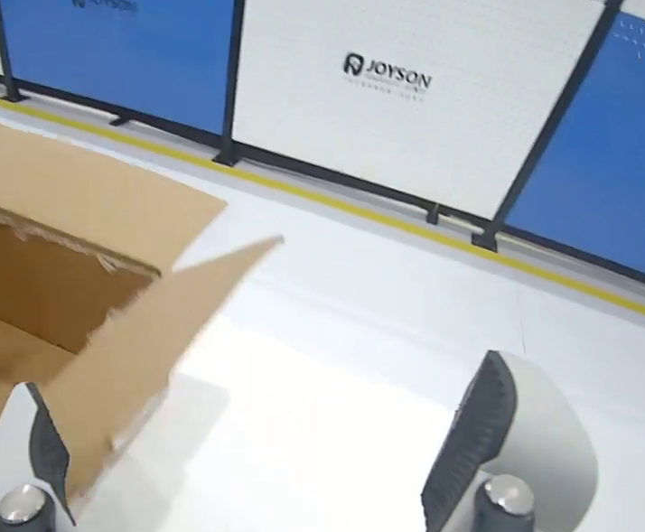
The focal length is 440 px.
The surface at (397, 124) is at a depth of 2.29 m.
Of the surface at (126, 172) and the surface at (142, 163), the one nearer the lens is the surface at (126, 172).
From the lens, the surface at (468, 143) is about 2.25 m away.
The distance from the camera to the surface at (578, 14) is 1.93 m.
Between the surface at (400, 261) and the surface at (345, 135), the lens is nearest to the surface at (400, 261).
Taking depth into account, the surface at (345, 135) and the surface at (142, 163) are 1.06 m apart.
